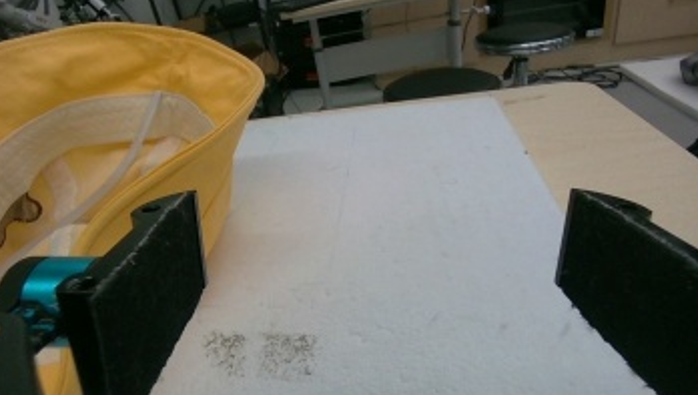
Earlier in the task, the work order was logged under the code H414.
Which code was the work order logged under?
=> The work order was logged under the code H414.
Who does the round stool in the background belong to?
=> I can't tell from the photo who owns the stool.
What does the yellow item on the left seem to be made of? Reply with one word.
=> Fabric
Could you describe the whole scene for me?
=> Two black gripper fingers reach over a white surface lying on a light wood-toned table, with a yellow hat-like fabric item on the left. Round stools, a table frame and some cables can be seen in the room behind.
If you measured straight from the surface at 392,209 to the hat at 61,127 with a ruler, what would you get?
=> ~212 mm.
